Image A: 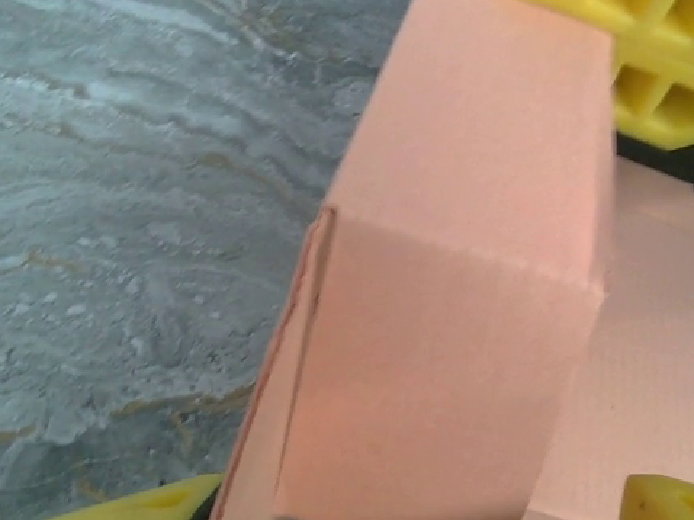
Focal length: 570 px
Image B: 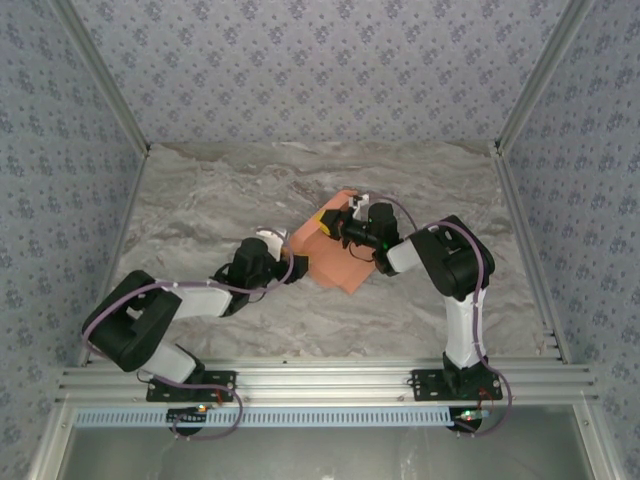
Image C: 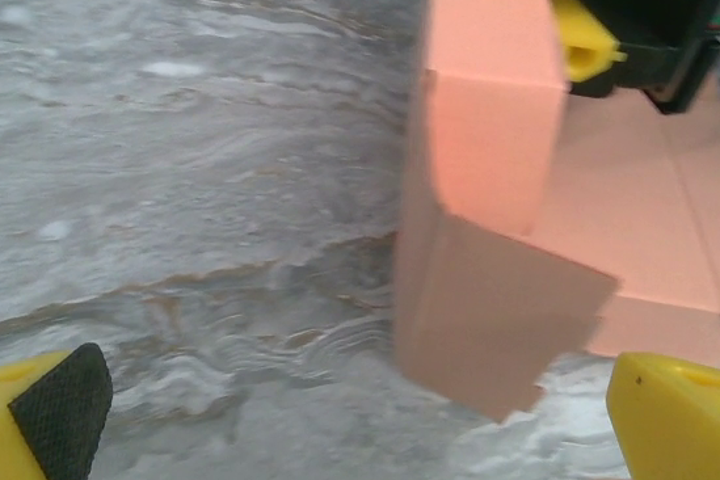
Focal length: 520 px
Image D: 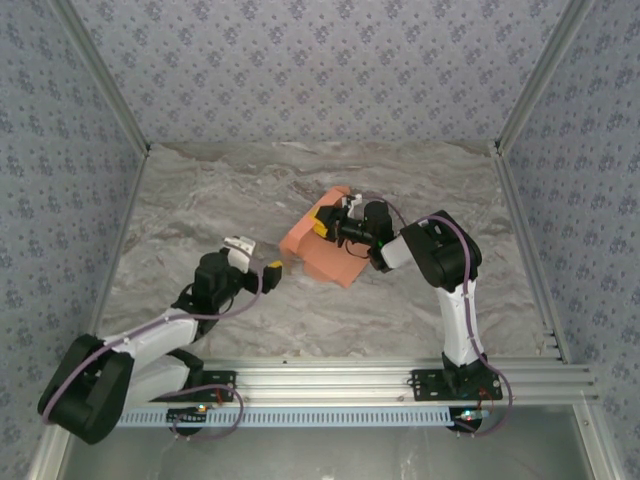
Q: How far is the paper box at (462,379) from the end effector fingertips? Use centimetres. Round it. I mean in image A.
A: Roughly 3 centimetres.
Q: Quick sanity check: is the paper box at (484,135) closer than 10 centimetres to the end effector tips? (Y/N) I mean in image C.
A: Y.
